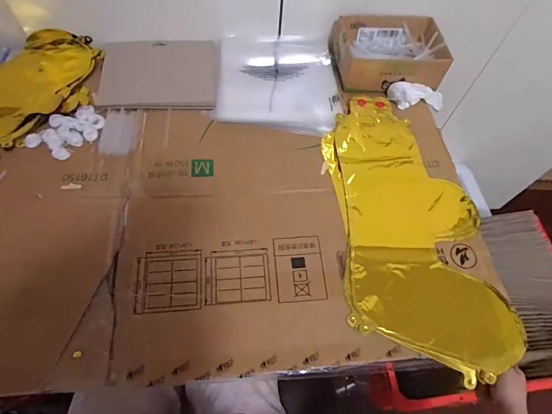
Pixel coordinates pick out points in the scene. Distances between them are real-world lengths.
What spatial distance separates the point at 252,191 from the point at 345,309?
21.4 centimetres

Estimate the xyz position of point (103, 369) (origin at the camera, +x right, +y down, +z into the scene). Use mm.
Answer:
(-202, 191, 417)

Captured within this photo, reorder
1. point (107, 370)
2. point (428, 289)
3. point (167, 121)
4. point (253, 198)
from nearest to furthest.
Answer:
point (107, 370), point (428, 289), point (253, 198), point (167, 121)

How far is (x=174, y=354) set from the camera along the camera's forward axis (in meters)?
0.42

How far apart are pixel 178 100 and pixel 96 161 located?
7.07 inches

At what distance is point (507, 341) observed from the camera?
44.6cm

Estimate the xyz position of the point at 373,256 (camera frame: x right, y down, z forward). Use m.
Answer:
(0.136, 0.068, 0.495)

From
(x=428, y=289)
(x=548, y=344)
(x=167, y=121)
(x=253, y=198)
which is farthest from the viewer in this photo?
(x=548, y=344)

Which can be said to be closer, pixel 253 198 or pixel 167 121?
pixel 253 198

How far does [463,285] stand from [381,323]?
126 mm

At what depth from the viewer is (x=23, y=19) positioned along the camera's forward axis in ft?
2.00

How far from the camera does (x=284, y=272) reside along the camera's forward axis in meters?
0.48

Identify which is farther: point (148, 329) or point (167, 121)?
point (167, 121)

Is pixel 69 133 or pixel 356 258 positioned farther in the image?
pixel 69 133

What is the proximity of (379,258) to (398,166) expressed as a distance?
0.16m

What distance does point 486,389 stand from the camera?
0.51 m

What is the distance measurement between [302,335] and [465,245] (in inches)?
10.64

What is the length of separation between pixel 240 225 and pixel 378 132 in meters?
0.28

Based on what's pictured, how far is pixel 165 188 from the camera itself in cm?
52.6

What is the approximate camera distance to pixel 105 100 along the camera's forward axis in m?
0.59

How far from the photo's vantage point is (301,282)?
1.556ft

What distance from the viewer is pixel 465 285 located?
0.47 metres

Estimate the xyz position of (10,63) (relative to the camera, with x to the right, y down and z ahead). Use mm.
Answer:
(-490, -263, 656)
